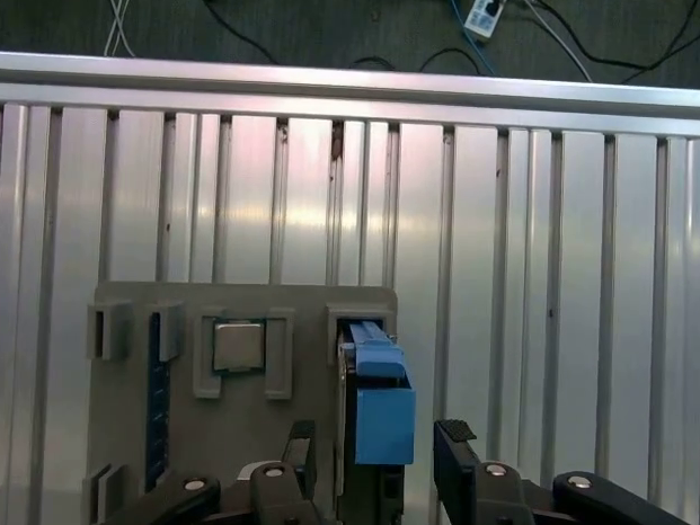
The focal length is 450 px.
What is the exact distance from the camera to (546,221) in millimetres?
325

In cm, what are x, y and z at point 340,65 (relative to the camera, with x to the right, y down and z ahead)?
(-2.4, -51.6, 117.5)

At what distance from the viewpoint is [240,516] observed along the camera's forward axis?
10.0 centimetres

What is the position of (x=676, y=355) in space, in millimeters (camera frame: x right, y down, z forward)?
(240, 68, 325)

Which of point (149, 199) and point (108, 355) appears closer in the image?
point (108, 355)

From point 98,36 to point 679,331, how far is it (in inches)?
54.47

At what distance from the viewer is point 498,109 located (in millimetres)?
325

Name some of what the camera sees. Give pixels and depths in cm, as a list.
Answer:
- small square chip (239, 345): 29.6 cm
- disk (379, 412): 15.5 cm

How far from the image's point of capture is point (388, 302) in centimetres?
31.1

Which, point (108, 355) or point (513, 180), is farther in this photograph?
point (513, 180)

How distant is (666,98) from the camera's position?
32.9 cm

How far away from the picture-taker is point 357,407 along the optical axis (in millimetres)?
155

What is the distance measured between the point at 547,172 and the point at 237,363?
257 millimetres

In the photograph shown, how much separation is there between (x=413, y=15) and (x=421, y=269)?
1.098 meters

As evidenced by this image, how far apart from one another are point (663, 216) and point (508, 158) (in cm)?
12.5

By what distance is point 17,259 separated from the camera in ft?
1.015

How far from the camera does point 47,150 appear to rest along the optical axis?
1.030 ft

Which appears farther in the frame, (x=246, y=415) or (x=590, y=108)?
(x=590, y=108)
